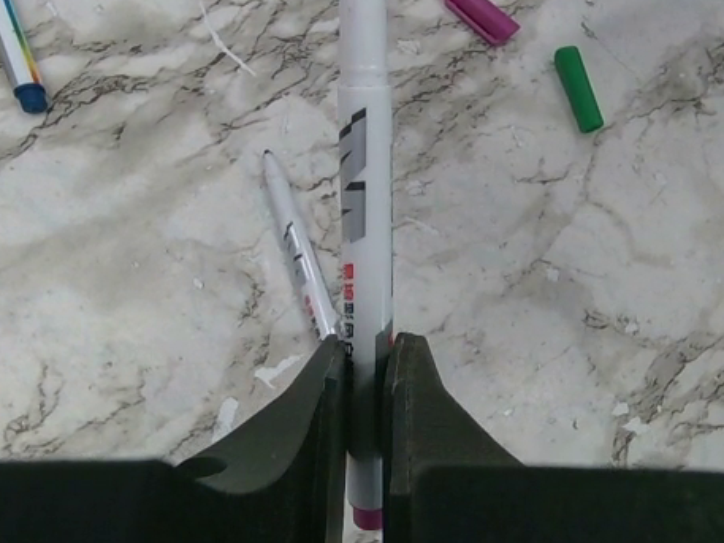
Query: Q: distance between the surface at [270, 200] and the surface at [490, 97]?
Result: The surface at [270, 200] and the surface at [490, 97] are 11.5 cm apart.
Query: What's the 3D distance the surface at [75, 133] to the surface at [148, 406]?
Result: Going straight from the surface at [75, 133] to the surface at [148, 406] covers 10.7 cm.
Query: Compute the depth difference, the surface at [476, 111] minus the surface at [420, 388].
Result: Seen from the camera, the surface at [476, 111] lies further off than the surface at [420, 388] by about 17.8 cm.
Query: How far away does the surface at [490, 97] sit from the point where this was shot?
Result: The surface at [490, 97] lies at roughly 28.8 cm from the camera.
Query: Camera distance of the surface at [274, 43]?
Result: Looking through the camera, the surface at [274, 43] is about 26.9 cm away.
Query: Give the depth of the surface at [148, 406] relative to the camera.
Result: The estimated depth of the surface at [148, 406] from the camera is 22.9 cm.
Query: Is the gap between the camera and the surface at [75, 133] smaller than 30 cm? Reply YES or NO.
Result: YES
